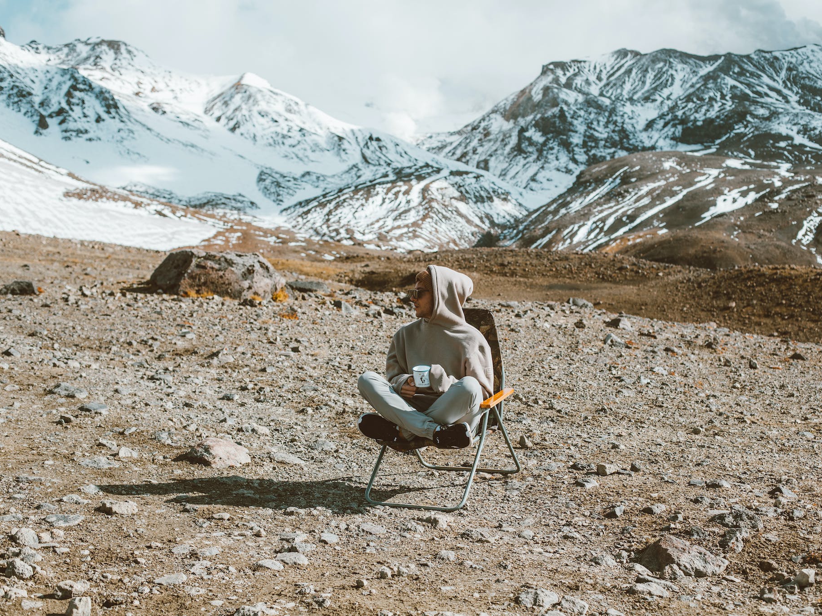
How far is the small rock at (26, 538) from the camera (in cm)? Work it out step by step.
Endpoints: (9, 535), (39, 539)
True span ≈ 20.7 cm
Apparent span = sqrt((39 - 9)^2 + (539 - 535)^2) = 30 px
Focal length ≈ 650 px
Distance from the camera = focal length * true span / apparent span = 650 * 20.7 / 30 = 448.5 cm
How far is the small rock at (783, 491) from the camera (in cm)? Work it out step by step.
Endpoints: (769, 491), (797, 496)
True span ≈ 27.5 cm
Apparent span = sqrt((797 - 769)^2 + (496 - 491)^2) = 28 px
Distance from the camera = focal length * true span / apparent span = 650 * 27.5 / 28 = 638.4 cm
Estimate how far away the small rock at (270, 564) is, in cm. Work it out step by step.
Endpoints: (253, 563), (284, 567)
True span ≈ 21.2 cm
Apparent span = sqrt((284 - 253)^2 + (567 - 563)^2) = 31 px
Distance from the camera = focal length * true span / apparent span = 650 * 21.2 / 31 = 444.5 cm
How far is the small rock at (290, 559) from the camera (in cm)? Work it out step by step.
Endpoints: (275, 557), (308, 559)
True span ≈ 23.6 cm
Apparent span = sqrt((308 - 275)^2 + (559 - 557)^2) = 33 px
Distance from the camera = focal length * true span / apparent span = 650 * 23.6 / 33 = 464.8 cm
